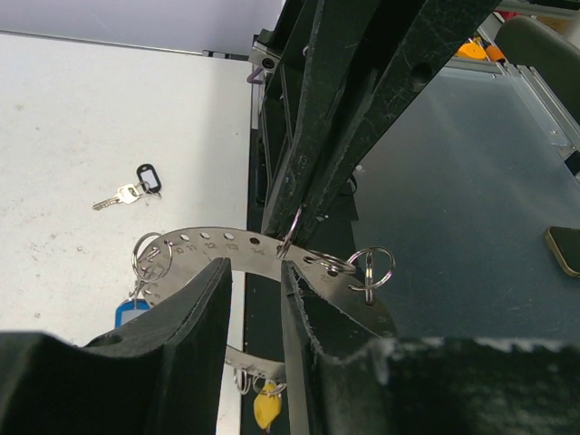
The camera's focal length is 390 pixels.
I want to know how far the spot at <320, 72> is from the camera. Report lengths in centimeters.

roughly 13.9cm

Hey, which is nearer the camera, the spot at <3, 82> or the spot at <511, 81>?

the spot at <3, 82>

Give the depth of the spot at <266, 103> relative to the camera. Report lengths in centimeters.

roughly 19.5cm

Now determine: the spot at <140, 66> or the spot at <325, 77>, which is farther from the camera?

the spot at <140, 66>

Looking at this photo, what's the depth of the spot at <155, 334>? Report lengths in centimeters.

roughly 7.6cm

